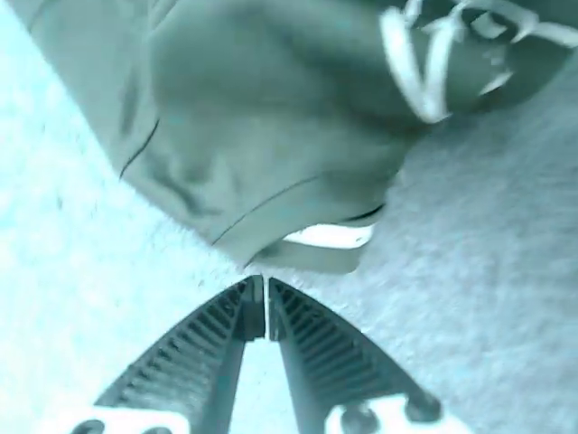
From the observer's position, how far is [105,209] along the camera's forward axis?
0.22m

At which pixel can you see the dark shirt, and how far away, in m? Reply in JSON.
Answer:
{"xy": [272, 118], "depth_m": 0.164}

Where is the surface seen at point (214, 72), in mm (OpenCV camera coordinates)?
(-27, -54, 152)

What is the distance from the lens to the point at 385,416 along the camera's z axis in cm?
7.4

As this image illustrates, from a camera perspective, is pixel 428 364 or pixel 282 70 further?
pixel 428 364

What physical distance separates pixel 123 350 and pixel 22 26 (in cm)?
17.9

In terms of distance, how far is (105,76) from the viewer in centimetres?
19.0

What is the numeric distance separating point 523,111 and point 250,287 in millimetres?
143

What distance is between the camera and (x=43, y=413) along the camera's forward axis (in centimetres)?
25.2

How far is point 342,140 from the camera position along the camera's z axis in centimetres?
16.0

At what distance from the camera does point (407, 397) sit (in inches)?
3.13

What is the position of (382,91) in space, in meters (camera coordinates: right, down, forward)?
(0.030, -0.040, 0.129)

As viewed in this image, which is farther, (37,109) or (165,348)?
(37,109)

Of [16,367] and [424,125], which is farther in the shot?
[16,367]

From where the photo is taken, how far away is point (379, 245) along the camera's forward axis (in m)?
0.20

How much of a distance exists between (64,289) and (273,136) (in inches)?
6.09

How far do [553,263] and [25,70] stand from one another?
0.904ft

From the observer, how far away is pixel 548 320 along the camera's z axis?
0.20 metres
